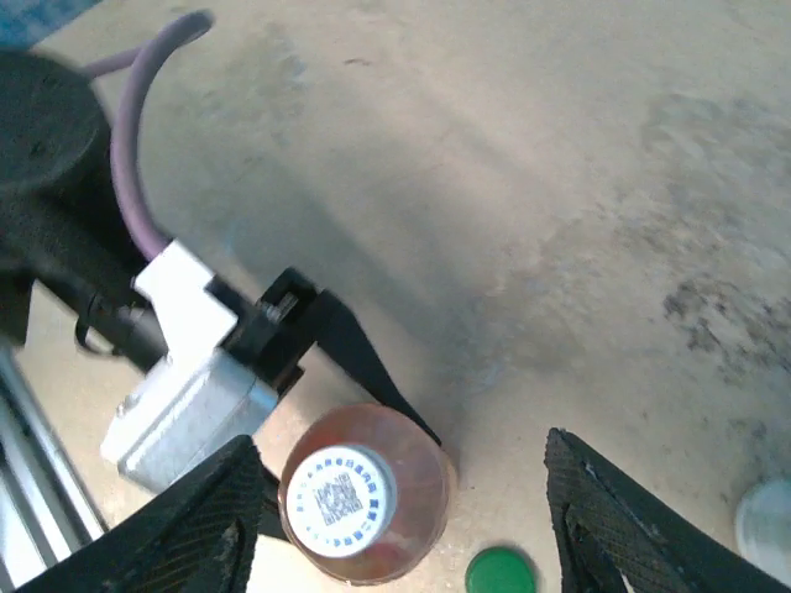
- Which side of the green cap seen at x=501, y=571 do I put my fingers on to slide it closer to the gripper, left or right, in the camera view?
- right
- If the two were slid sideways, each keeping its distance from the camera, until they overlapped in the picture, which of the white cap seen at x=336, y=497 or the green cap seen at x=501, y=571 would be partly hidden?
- the green cap
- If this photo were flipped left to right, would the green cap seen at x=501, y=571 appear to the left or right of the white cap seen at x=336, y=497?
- left
